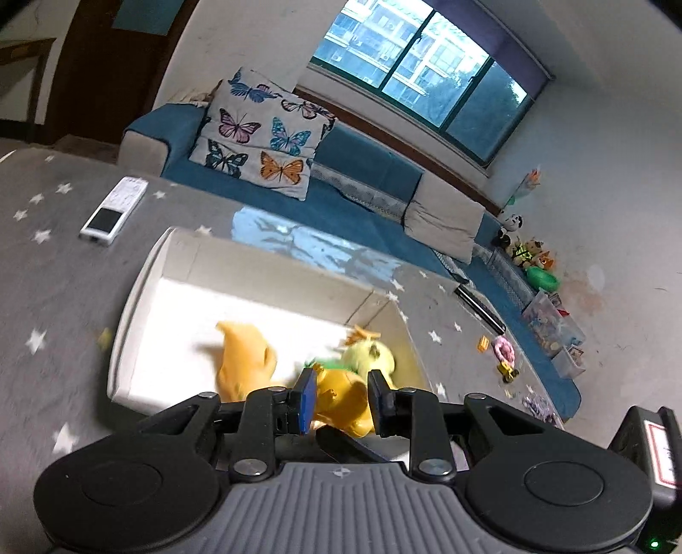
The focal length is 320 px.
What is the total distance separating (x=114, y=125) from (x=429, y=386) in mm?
2361

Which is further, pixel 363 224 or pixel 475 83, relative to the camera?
pixel 475 83

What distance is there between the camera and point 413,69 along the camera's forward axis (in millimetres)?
2096

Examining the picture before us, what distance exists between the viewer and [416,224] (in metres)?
1.973

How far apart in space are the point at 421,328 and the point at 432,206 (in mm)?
1664

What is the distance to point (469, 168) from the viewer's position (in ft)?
8.663

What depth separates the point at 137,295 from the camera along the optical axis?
0.203 meters

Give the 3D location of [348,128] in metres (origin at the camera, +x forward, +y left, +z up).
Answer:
(1.697, -0.029, 1.022)

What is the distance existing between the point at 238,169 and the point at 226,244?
1.216 m

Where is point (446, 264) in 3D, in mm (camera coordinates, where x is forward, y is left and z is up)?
(1917, -648, 228)

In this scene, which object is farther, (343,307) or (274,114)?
(274,114)

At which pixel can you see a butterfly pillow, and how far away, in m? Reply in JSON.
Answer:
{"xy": [264, 132], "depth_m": 1.334}

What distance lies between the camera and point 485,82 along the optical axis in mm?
2188

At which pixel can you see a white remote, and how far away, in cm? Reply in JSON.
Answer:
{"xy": [113, 211], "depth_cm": 31.8}

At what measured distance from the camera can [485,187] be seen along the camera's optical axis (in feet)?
9.087

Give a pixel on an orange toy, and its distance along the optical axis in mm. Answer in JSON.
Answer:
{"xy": [243, 362], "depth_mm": 250}

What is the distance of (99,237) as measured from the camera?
0.931ft

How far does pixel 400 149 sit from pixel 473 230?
781 millimetres

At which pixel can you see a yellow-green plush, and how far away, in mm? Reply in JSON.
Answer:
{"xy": [371, 354], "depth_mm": 322}

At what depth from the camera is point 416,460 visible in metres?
0.064

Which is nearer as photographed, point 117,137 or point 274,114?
point 274,114

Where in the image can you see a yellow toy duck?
(341,405)

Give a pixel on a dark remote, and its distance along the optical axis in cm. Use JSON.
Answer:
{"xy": [480, 309], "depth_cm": 70.9}
